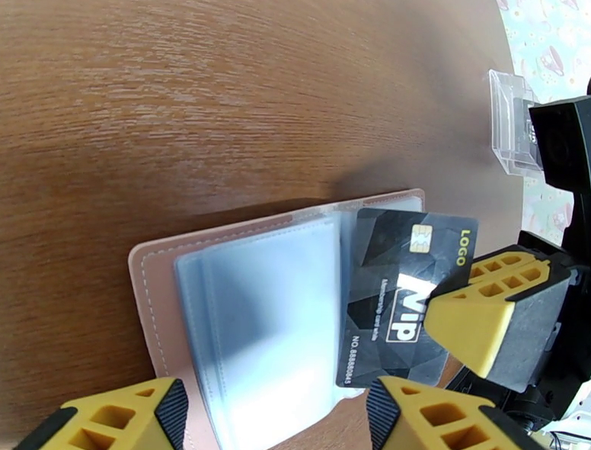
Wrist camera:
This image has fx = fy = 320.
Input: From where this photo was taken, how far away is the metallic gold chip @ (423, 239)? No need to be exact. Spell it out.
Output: Twelve centimetres
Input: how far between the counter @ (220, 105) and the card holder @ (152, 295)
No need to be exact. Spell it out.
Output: Six centimetres
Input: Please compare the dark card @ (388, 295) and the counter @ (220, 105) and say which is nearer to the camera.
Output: The counter
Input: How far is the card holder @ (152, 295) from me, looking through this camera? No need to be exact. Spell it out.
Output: Eight centimetres
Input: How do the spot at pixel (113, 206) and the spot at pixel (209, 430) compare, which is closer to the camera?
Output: The spot at pixel (113, 206)
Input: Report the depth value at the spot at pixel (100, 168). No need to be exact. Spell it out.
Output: Eight centimetres
